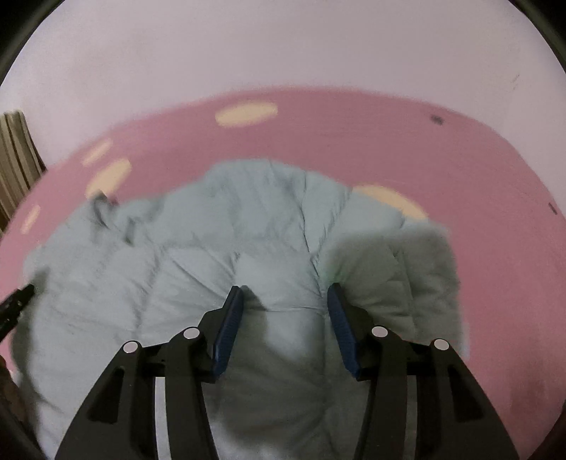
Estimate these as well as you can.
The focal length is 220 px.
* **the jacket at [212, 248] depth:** 0.148 metres.
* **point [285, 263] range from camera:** 0.136 metres.
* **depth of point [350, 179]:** 0.215 metres.
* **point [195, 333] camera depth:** 0.075 metres.
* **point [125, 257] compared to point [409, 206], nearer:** Point [125, 257].
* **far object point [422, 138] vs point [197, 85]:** Point [197, 85].
